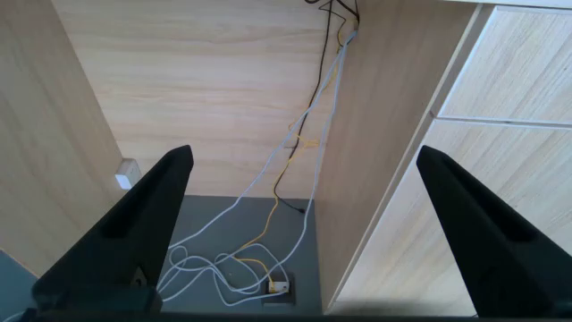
Roughly how much farther back than point (365, 81) is point (69, 191)?
(A) 58 mm (B) 367 mm (C) 107 mm (D) 199 mm
D
Roughly how much farther back than point (544, 225) is point (55, 46)?
(A) 460 mm (B) 237 mm (C) 892 mm
B
Roughly how much farther back than point (405, 38) is point (57, 72)?
(A) 475 mm (B) 207 mm (C) 314 mm
C
What's the depth of point (268, 79) in this frame?
(A) 1463 mm (B) 524 mm (C) 875 mm
C
